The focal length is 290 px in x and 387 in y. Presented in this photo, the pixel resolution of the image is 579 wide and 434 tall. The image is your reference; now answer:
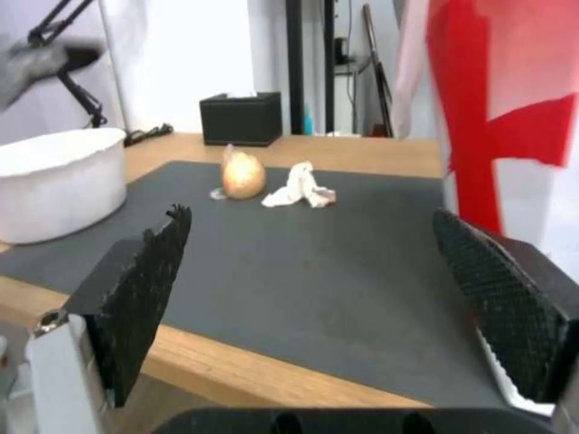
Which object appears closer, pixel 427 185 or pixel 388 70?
pixel 427 185

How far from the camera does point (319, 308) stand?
317mm

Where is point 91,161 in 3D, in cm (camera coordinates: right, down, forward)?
(-30.4, -6.2, 45.0)

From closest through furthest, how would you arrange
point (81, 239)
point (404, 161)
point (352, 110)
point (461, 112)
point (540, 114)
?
point (540, 114)
point (461, 112)
point (81, 239)
point (404, 161)
point (352, 110)

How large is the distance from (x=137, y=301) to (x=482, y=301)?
108 millimetres

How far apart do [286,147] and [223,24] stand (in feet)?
1.11

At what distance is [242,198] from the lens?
52.4 centimetres

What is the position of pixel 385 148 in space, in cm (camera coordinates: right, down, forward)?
(23.0, -12.1, 71.1)

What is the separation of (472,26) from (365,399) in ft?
0.73

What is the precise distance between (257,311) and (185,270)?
12.3 centimetres

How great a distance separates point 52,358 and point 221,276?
0.31 m

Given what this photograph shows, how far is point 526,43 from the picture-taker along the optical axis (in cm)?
17.3

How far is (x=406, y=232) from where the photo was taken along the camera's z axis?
1.355 feet

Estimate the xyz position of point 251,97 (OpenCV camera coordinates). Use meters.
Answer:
(-0.100, -0.234, 0.782)

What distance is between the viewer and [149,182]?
0.64 metres

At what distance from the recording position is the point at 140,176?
0.68 meters

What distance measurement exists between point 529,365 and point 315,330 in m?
0.23

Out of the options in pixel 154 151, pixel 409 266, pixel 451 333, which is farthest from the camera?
pixel 154 151

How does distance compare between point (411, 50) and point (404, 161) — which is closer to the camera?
point (411, 50)

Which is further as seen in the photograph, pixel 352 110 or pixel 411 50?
pixel 352 110

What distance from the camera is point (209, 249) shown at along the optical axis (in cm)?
41.9

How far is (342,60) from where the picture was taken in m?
1.94

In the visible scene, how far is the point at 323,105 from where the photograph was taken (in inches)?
57.43
